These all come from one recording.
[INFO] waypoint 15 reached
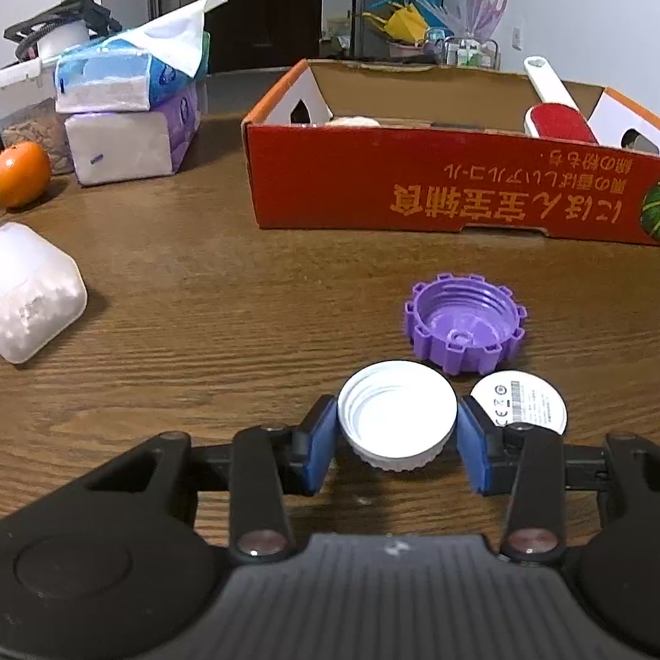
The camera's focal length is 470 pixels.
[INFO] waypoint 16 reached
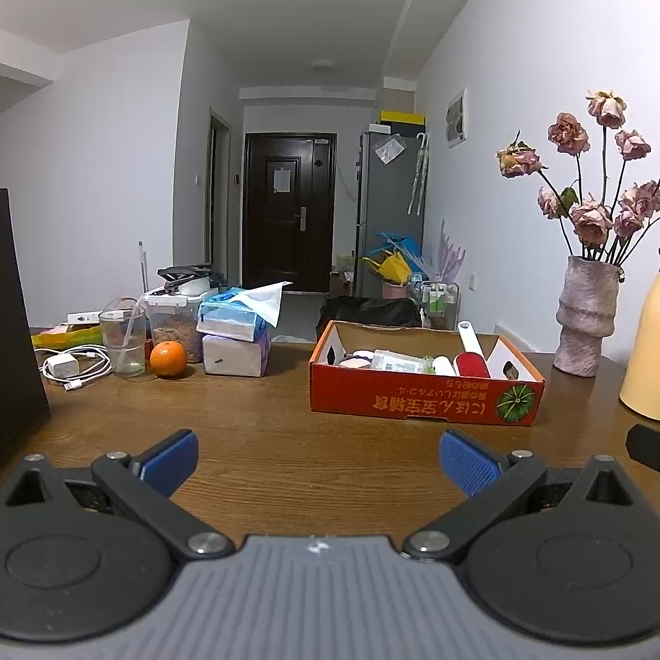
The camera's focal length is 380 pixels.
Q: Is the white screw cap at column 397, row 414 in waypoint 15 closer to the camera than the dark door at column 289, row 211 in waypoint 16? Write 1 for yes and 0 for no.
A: 1
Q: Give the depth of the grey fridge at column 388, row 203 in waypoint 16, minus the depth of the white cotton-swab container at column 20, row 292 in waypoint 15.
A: 284.8 centimetres
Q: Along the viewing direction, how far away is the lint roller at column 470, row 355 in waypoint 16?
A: 58.3 centimetres
